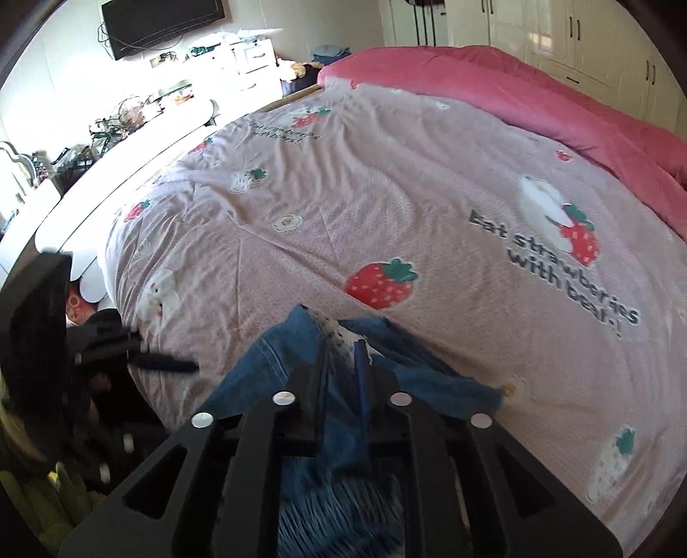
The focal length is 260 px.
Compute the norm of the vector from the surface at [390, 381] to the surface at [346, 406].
approximately 0.061 m
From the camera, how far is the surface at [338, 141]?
approximately 0.431 m
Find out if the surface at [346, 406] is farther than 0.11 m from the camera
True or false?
true
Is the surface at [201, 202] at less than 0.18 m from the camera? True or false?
false
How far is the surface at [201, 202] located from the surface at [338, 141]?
approximately 0.267 m
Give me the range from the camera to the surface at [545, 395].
approximately 0.150 m
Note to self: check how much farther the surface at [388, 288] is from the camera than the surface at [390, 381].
approximately 0.151 m
